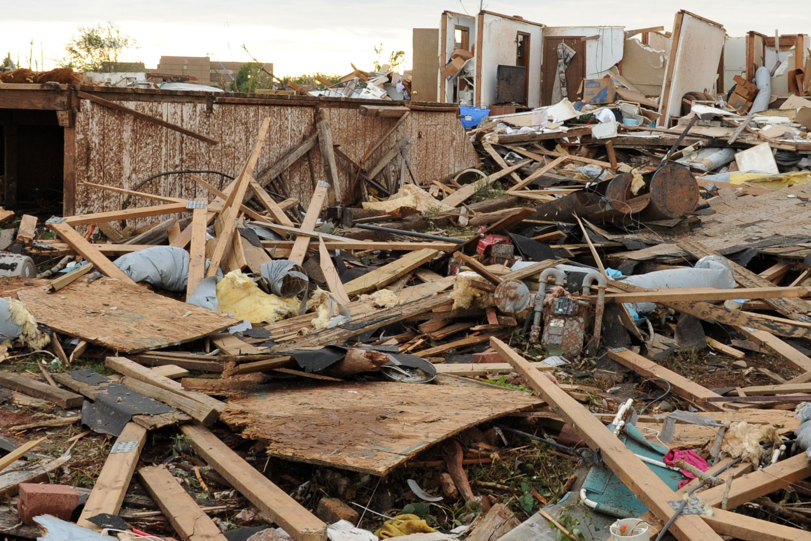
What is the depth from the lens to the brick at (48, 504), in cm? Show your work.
Opposite edges: (18, 495), (86, 495)
Actual span across the view ≈ 31.1 cm
Span in pixels = 86 − 18 = 68 px
Focal length ≈ 1100 px
Distance = focal length × actual span ÷ span in pixels = 1100 × 31.1 ÷ 68 = 503.1 cm
